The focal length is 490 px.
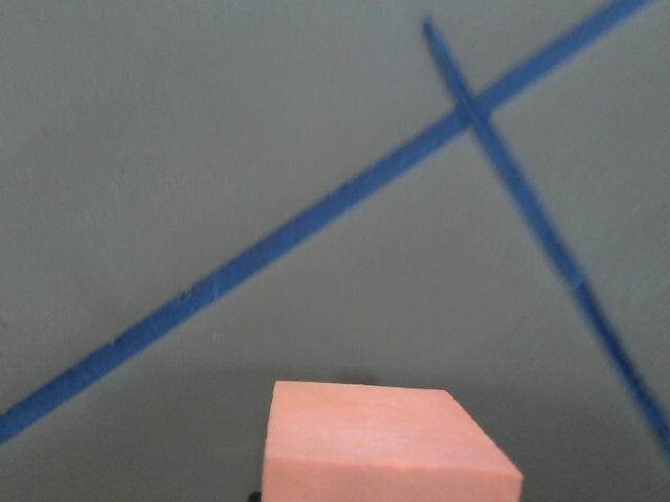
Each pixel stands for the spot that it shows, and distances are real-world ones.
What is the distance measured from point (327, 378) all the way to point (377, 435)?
5.2cm

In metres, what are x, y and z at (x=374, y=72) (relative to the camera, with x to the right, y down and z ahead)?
(0.014, -0.067, 0.180)

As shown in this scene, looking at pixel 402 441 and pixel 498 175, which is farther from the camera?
pixel 498 175

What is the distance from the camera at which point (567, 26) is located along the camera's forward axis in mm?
191

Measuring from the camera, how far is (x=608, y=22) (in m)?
0.192

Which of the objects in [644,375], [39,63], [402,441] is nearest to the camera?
[402,441]

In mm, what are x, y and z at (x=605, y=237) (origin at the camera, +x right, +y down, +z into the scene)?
(108, -6, 195)

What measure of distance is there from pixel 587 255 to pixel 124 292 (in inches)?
7.04

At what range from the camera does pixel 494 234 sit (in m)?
0.186

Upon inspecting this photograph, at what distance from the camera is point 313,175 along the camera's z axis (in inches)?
7.10

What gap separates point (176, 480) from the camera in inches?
6.91

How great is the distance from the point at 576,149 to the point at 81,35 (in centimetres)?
18.8

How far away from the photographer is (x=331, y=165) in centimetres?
18.1

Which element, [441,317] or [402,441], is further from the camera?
[441,317]

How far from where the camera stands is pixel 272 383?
18.0 cm

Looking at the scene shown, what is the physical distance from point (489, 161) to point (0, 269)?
0.181 m

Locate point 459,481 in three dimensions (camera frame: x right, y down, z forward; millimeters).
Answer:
(30, 56, 119)

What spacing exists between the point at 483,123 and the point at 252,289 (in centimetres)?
10.8

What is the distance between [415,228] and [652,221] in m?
0.099

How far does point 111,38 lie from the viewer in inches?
6.72

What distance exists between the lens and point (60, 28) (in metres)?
0.169

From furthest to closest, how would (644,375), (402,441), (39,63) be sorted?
(644,375)
(39,63)
(402,441)
